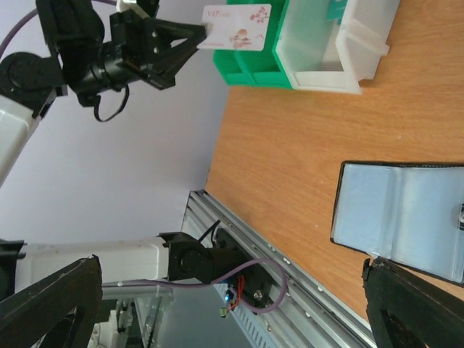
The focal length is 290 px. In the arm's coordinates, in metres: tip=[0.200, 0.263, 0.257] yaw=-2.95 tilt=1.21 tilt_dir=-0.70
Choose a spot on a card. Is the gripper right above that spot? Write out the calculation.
Card: pixel (235, 27)
Where the gripper would land: right of the image
Offset right in the image ≈ -0.124 m
Offset up in the image ≈ 0.274 m
Image right, in the arm's axes = (cos(yaw), sin(yaw)) = (cos(-2.95), sin(-2.95)) = (-0.982, -0.190)
Image up, in the arm's axes = (-sin(yaw), cos(yaw)) = (0.190, -0.982)
Move = offset right · image right + offset up · image up = -0.124 · (-0.982, -0.190) + 0.274 · (0.190, -0.982) = (0.174, -0.246) m
Goal = tip + move = (0.200, 0.263) + (0.174, -0.246) = (0.374, 0.017) m
Distance to move = √(0.174² + (-0.246)²) = 0.301 m
Lined up (within 0.02 m)? 0.301 ≥ 0.02, so no
